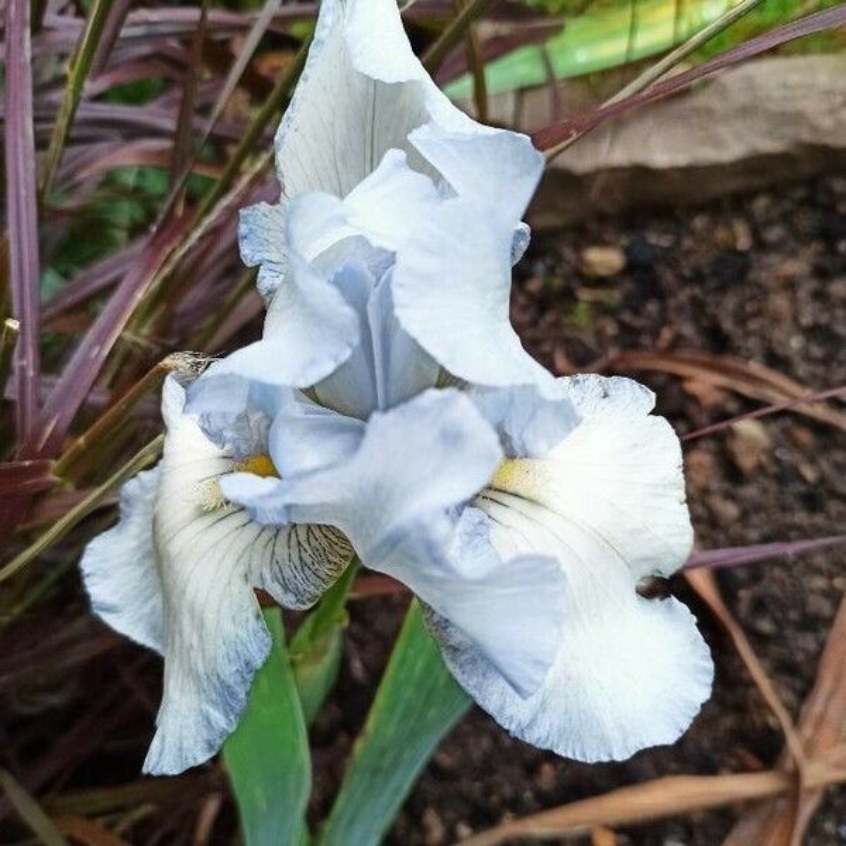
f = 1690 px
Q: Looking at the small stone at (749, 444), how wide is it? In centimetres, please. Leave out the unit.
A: 1.2
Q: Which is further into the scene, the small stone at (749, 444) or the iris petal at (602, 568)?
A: small stone
